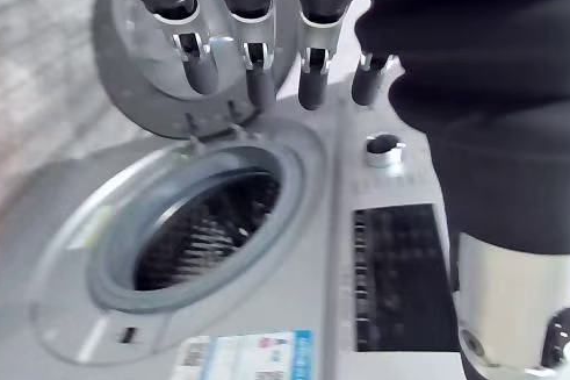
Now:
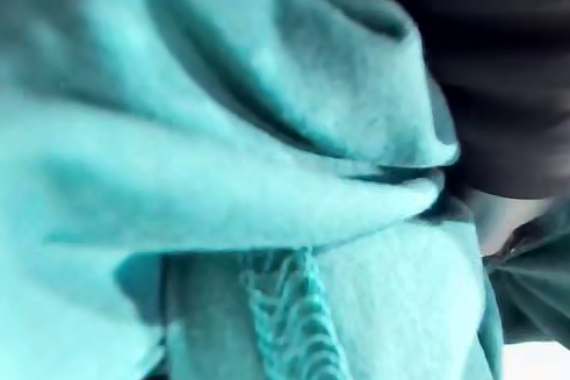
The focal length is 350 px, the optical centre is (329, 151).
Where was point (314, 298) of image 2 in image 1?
out of view
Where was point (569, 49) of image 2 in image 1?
moved
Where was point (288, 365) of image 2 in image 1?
out of view
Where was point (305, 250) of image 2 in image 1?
out of view
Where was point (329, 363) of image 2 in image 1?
out of view
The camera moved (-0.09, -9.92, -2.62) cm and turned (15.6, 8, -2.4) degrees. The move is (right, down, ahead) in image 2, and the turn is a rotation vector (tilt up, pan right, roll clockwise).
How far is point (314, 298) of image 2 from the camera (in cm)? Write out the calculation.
Same point in image 1: out of view, so can't triangulate
Depth by eye ≈ 5.7 cm
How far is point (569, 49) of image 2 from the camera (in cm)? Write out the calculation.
Same point in image 1: it moved, so can't triangulate
Depth by eye ≈ 6.6 cm
